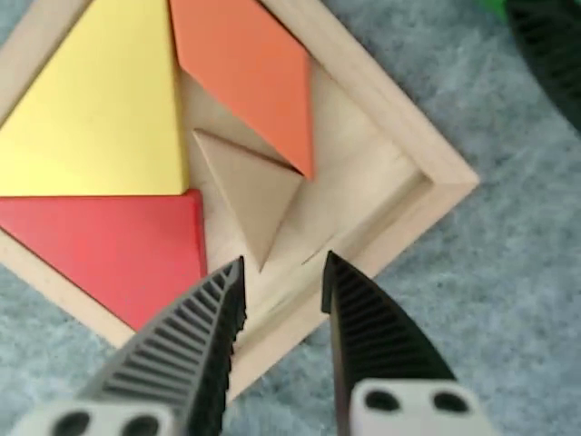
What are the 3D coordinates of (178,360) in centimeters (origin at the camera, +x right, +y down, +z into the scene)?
(-2.1, 3.0, 8.5)

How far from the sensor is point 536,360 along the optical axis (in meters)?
0.143

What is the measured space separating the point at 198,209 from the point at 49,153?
4.3 cm

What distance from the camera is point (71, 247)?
12.4 centimetres

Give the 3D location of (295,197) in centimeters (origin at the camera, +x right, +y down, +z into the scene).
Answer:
(0.4, -0.5, 12.2)

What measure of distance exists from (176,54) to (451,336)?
0.122 m

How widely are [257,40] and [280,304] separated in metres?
0.080

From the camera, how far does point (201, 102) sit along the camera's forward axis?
0.376 feet

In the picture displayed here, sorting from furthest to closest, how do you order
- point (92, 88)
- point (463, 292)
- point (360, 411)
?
point (463, 292) > point (92, 88) > point (360, 411)

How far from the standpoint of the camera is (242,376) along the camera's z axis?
0.144 meters

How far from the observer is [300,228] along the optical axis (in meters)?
0.126

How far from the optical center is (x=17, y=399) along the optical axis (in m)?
0.164

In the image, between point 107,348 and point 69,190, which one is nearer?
point 69,190

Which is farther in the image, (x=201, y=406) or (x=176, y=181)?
(x=176, y=181)

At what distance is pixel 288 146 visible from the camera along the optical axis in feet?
0.370

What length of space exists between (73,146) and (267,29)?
61 millimetres

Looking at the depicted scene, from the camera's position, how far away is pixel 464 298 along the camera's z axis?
0.132 meters

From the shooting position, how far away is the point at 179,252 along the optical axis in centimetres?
12.3

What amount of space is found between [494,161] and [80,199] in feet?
0.386

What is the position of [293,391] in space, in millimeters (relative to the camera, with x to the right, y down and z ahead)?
(4, 65, 151)

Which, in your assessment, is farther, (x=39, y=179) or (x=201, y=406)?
(x=39, y=179)

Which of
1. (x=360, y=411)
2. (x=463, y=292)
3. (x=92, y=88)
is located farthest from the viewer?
(x=463, y=292)

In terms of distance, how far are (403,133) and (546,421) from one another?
127 mm
